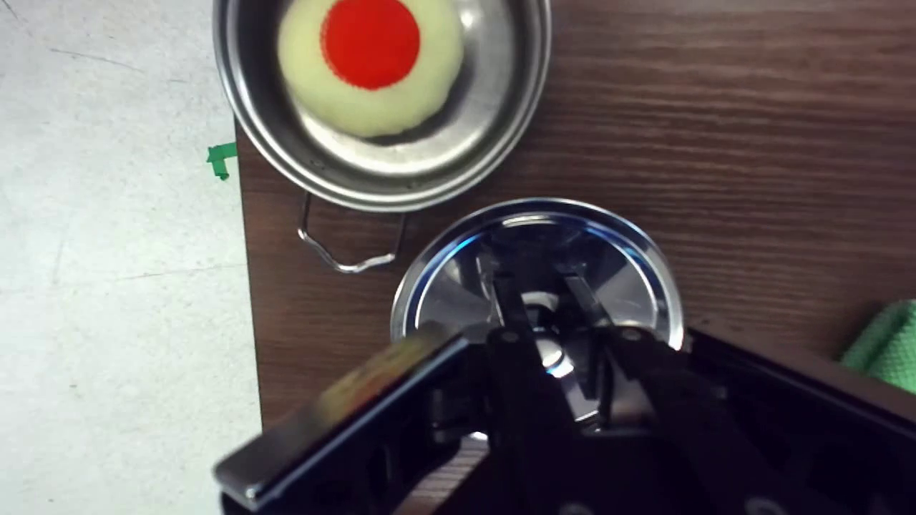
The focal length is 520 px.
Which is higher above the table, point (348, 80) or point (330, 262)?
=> Point (348, 80)
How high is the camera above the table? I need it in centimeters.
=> 19.2 centimetres
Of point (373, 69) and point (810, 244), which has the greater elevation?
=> Point (373, 69)
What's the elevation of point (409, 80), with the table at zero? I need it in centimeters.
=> 2.4 centimetres
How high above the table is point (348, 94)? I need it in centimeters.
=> 2.6 centimetres
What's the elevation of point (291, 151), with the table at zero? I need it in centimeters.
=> 1.7 centimetres
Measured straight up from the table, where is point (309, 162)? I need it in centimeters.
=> 1.6 centimetres
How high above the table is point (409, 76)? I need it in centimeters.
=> 2.4 centimetres
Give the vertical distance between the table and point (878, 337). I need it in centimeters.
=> 1.5 centimetres
